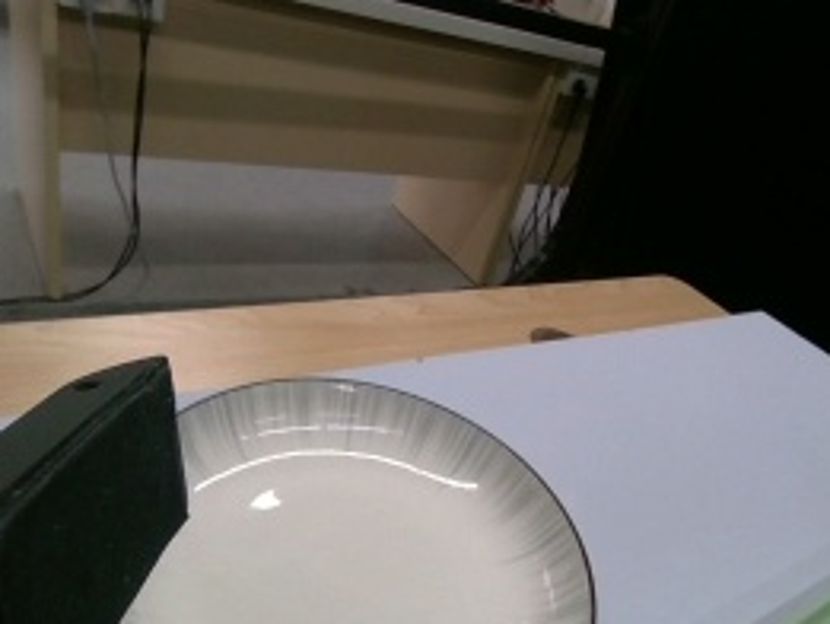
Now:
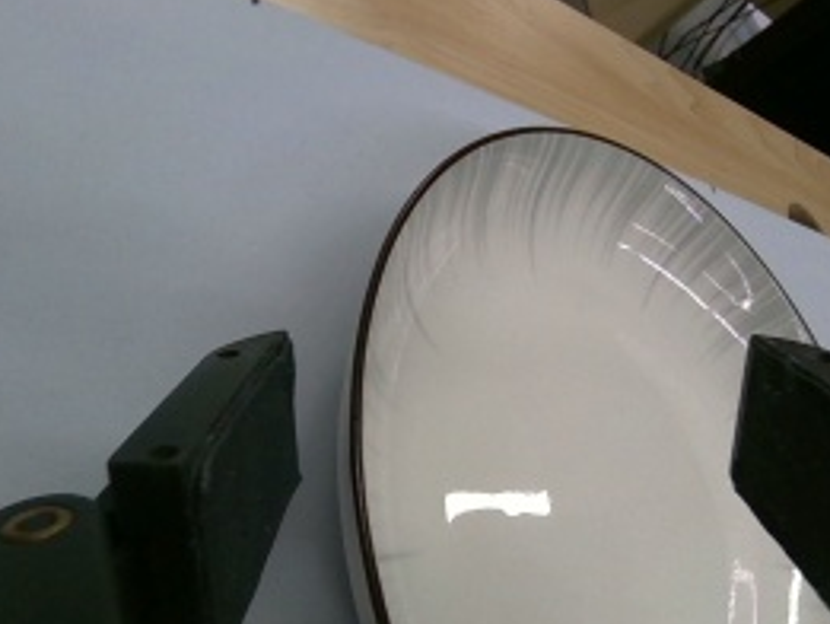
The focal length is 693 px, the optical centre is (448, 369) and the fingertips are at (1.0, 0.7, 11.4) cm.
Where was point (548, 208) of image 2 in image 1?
[244, 429]
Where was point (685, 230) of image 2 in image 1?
[348, 403]
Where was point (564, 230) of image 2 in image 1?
[264, 435]
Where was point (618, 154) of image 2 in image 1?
[272, 386]
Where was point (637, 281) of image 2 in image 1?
[335, 440]
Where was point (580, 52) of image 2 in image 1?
[311, 325]
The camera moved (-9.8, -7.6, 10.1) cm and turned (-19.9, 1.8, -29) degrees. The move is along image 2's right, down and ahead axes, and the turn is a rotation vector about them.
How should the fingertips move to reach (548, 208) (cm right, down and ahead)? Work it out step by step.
In image 1: (244, 429)
Lens distortion: small
With the camera's turn undone = (244, 429) rotated by (19.9, -1.8, 29) degrees = (267, 72)
Parallax in x = 267 - 548 = -281 px
Pixels from centre = 267 - 448 = -181 px
Depth = (focal length * move right - pixels from centre * move ahead) / parallax = (693 * (-9.8) - (-181) * 10.1) / (-281) = (-6791.4 - (-1828.1)) / (-281) = -4963.3 / (-281) = 17.7 cm
Right of the camera = (x - centre x) * depth / focal length = (548 - 448) * 17.7 / 693 = 2.6 cm
Down from the camera = (y - centre y) * depth / focal length = (208 - 369) * 17.7 / 693 = -4.1 cm
Offset = (right, down, depth) - fingertips = (2.6, -4.1, 17.7) - (1.0, 0.7, 11.4) = (1.6, -4.8, 6.3) cm
Would closing now pinch that exact spot? no
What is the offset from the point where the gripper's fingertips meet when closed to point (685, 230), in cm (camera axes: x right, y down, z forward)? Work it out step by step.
In image 1: (348, 403)
Lens distortion: small
With the camera's turn undone = (348, 403) rotated by (19.9, -1.8, 29) degrees = (379, 103)
Parallax in x = 379 - 685 = -306 px
Pixels from centre = 379 - 448 = -69 px
Depth = (focal length * move right - pixels from centre * move ahead) / parallax = (693 * (-9.8) - (-69) * 10.1) / (-306) = (-6791.4 - (-696.9)) / (-306) = -6094.5 / (-306) = 19.9 cm
Right of the camera = (x - centre x) * depth / focal length = (685 - 448) * 19.9 / 693 = 6.8 cm
Down from the camera = (y - centre y) * depth / focal length = (230 - 369) * 19.9 / 693 = -4.0 cm
Offset = (right, down, depth) - fingertips = (6.8, -4.0, 19.9) - (1.0, 0.7, 11.4) = (5.8, -4.7, 8.5) cm
Would closing now pinch that exact spot? no
